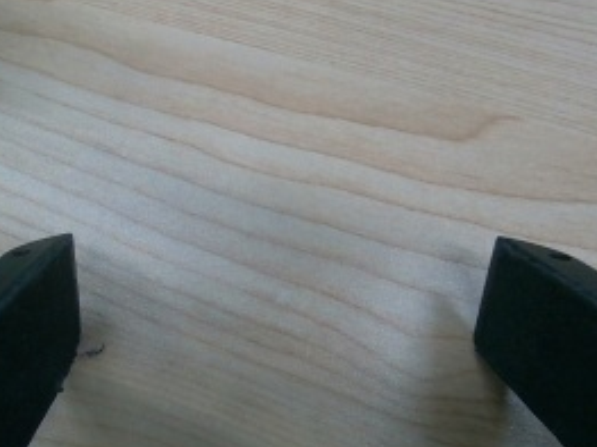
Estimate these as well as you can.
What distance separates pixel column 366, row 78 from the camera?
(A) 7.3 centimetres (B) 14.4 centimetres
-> B
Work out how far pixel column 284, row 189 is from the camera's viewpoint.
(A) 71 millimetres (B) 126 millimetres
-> B
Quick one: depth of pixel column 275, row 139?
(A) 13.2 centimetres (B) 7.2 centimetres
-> A
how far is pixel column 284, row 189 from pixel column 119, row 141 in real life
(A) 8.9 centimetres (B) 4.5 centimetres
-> B
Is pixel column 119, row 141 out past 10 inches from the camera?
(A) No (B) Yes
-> A
